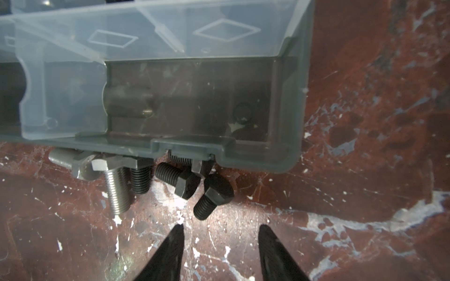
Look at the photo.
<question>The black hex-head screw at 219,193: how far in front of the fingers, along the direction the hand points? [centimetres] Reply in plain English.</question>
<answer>Around 2.0 centimeters forward.</answer>
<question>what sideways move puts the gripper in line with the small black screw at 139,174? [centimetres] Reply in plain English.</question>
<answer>Roughly 6.3 centimeters to the left.</answer>
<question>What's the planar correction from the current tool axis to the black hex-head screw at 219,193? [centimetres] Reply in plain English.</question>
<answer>The move is 0.1 centimeters to the right and 0.9 centimeters up.</answer>
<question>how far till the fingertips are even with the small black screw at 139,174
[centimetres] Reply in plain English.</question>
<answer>About 4.3 centimeters, forward only.</answer>
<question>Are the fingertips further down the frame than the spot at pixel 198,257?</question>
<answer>No.</answer>
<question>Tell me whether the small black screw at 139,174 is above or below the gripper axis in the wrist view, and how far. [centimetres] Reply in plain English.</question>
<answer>Jog 0.7 centimeters up.</answer>
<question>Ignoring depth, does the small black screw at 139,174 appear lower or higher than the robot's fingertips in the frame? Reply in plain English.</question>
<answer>The small black screw at 139,174 is higher in the frame.</answer>
